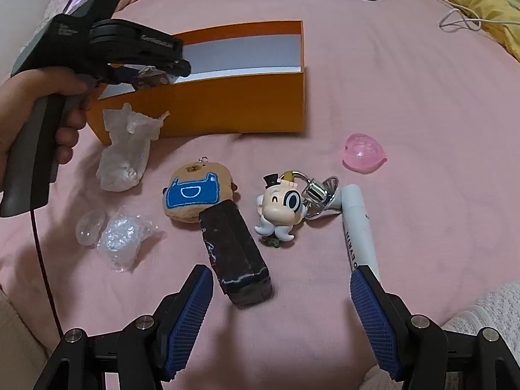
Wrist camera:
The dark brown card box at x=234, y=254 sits 5.4 inches from the camera.
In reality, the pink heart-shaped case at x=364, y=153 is 1.5 inches wide.
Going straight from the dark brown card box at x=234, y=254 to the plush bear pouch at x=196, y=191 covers 2.3 inches.
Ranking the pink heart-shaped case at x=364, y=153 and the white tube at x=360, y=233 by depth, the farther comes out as the pink heart-shaped case.
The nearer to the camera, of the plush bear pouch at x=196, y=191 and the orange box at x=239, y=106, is the plush bear pouch.
